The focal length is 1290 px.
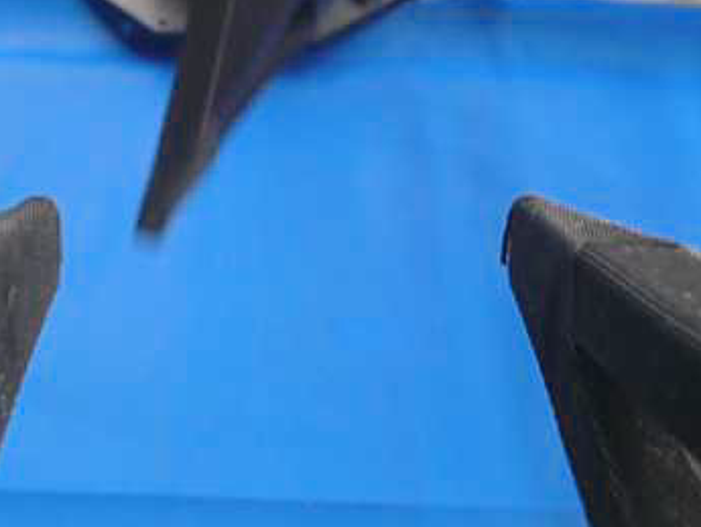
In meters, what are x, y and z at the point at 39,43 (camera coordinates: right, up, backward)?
(-0.154, 0.109, -0.631)

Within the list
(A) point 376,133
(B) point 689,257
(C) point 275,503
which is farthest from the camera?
(A) point 376,133

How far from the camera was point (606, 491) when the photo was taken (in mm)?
137

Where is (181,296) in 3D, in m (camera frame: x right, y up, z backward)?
(-0.069, -0.013, -0.529)

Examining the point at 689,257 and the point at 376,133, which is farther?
the point at 376,133

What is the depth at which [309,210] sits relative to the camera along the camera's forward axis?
22.58 inches

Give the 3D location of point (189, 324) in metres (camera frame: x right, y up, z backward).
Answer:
(-0.064, -0.025, -0.519)

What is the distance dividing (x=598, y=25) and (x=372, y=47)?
0.388 feet

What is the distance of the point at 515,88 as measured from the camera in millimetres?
649

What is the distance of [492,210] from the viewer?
1.925 ft

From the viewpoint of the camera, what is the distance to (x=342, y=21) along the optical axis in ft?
2.093

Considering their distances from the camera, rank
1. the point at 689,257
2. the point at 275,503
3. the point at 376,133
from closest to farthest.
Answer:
the point at 689,257 < the point at 275,503 < the point at 376,133

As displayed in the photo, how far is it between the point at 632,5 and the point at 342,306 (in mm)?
251

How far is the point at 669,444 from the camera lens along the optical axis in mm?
138

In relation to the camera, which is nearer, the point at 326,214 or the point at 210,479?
the point at 210,479

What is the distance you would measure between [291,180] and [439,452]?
0.509 ft

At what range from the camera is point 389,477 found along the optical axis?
0.480 m

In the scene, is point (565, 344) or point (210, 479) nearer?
point (565, 344)

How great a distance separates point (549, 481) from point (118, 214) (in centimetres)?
21.2

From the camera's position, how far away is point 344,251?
558mm

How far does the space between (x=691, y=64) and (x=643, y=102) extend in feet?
0.141

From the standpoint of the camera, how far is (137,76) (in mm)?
623
